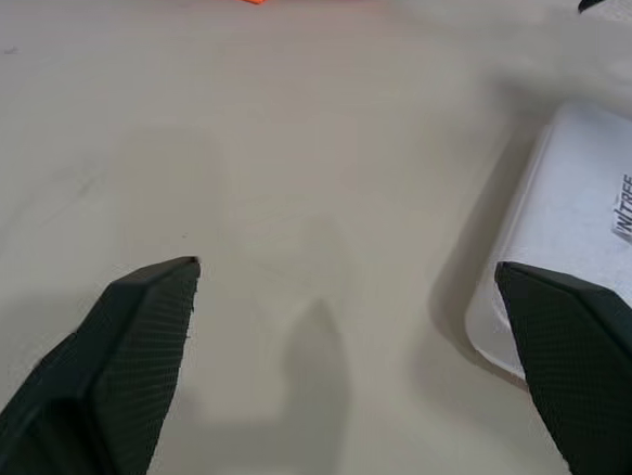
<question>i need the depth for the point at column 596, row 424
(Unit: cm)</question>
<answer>6.6</answer>
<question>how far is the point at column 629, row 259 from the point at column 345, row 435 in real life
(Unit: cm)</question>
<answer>13.0</answer>
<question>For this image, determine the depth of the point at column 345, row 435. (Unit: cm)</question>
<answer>15.0</answer>
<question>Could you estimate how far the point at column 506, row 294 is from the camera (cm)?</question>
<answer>9.9</answer>
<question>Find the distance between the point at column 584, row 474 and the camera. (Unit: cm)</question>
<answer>6.9</answer>
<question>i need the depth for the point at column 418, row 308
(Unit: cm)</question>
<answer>18.6</answer>
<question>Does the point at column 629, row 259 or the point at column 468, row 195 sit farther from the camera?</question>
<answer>point at column 468, row 195</answer>
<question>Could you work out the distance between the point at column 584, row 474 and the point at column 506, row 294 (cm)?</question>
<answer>4.0</answer>
